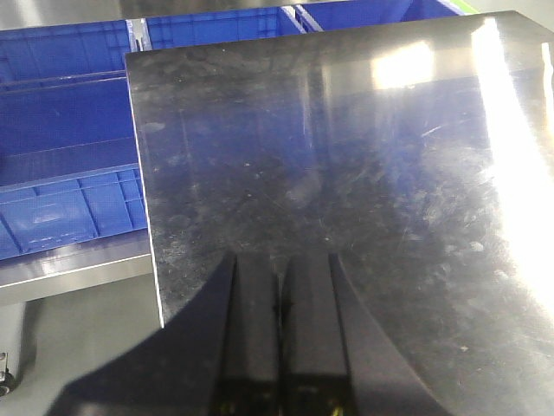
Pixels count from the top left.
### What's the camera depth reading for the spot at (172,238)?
323 millimeters

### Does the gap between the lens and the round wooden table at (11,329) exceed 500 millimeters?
round wooden table not found

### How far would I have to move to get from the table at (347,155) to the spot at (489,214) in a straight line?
128 millimeters

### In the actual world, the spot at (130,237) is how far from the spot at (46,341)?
537 millimeters

